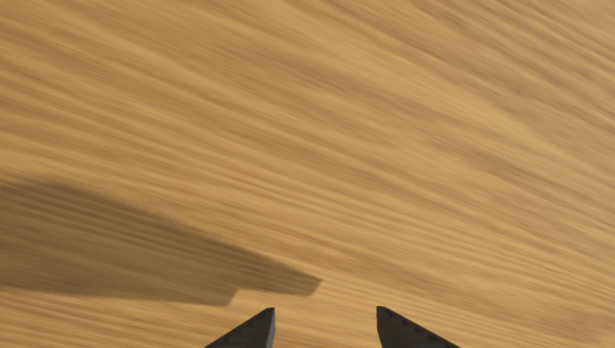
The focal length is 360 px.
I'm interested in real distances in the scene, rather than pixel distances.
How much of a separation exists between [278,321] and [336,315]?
2.4 centimetres

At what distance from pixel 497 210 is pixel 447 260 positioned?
0.091 feet

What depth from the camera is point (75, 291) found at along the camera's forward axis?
0.132 metres

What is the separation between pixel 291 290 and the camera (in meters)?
0.143

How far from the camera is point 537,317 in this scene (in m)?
0.164

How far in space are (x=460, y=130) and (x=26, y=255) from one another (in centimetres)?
15.7

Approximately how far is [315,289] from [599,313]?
0.446 feet

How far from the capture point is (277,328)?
14.9 cm

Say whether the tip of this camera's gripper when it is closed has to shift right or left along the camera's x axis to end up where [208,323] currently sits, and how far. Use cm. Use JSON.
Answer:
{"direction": "left", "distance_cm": 4.7}

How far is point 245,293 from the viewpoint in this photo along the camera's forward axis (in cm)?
14.1

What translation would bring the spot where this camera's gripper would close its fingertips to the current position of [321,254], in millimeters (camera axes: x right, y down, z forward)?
(-1, -22, 6)

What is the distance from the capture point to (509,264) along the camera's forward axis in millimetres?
150

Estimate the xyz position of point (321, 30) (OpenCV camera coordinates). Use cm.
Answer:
(0.4, -4.3, 10.8)

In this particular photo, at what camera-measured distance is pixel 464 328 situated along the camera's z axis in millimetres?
161

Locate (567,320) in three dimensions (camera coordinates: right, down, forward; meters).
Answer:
(0.121, 0.068, 0.167)

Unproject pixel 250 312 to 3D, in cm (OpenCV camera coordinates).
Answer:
(-2.3, 5.6, 14.5)

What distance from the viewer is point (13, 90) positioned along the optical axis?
10.5 centimetres

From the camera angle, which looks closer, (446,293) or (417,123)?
(417,123)

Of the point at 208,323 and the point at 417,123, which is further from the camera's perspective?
the point at 208,323

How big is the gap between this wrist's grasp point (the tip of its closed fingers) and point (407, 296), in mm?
40

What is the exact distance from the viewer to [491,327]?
163mm

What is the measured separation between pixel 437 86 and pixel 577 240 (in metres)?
0.095

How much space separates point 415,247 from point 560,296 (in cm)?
7.7
